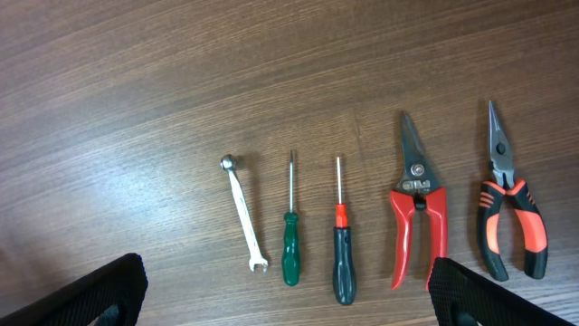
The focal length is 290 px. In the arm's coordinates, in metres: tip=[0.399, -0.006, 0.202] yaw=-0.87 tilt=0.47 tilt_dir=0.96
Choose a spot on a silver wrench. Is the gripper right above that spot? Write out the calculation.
Silver wrench: pixel (228, 161)
Going straight down, the gripper lands at: (314, 201)
Error right in the picture ≈ -0.083 m
Error up in the picture ≈ 0.040 m
Picture right, in the arm's axes = (cos(yaw), sin(yaw)) = (cos(-0.87), sin(-0.87)) = (0.645, -0.764)
Picture up, in the arm's axes = (-sin(yaw), cos(yaw)) = (0.764, 0.645)
Move = error right · picture right + error up · picture up = -0.083 · (0.645, -0.764) + 0.040 · (0.764, 0.645) = (-0.023, 0.089) m
New position = tip + move = (0.399, -0.006) + (-0.023, 0.089) = (0.376, 0.083) m
Length of the move = √((-0.023)² + 0.089²) = 0.092 m
Lined up (within 0.02 m)? 0.092 ≥ 0.02, so no
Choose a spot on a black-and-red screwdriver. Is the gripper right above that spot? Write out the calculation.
Black-and-red screwdriver: pixel (345, 274)
Going straight down, the gripper lands at: (314, 201)
Error right in the picture ≈ 0.031 m
Error up in the picture ≈ -0.069 m
Picture right, in the arm's axes = (cos(yaw), sin(yaw)) = (cos(-0.87), sin(-0.87)) = (0.645, -0.764)
Picture up, in the arm's axes = (-sin(yaw), cos(yaw)) = (0.764, 0.645)
Move = error right · picture right + error up · picture up = 0.031 · (0.645, -0.764) + (-0.069) · (0.764, 0.645) = (-0.033, -0.068) m
New position = tip + move = (0.399, -0.006) + (-0.033, -0.068) = (0.366, -0.074) m
Length of the move = √((-0.033)² + (-0.068)²) = 0.076 m
Lined up (within 0.02 m)? 0.076 ≥ 0.02, so no
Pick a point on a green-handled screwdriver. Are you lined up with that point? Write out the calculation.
Green-handled screwdriver: pixel (290, 258)
Going straight down, the gripper lands at: (314, 201)
Error right in the picture ≈ -0.023 m
Error up in the picture ≈ -0.057 m
Picture right, in the arm's axes = (cos(yaw), sin(yaw)) = (cos(-0.87), sin(-0.87)) = (0.645, -0.764)
Picture up, in the arm's axes = (-sin(yaw), cos(yaw)) = (0.764, 0.645)
Move = error right · picture right + error up · picture up = -0.023 · (0.645, -0.764) + (-0.057) · (0.764, 0.645) = (-0.058, -0.019) m
New position = tip + move = (0.399, -0.006) + (-0.058, -0.019) = (0.341, -0.025) m
Length of the move = √((-0.058)² + (-0.019)²) = 0.061 m
Lined up (within 0.02 m)? 0.061 ≥ 0.02, so no
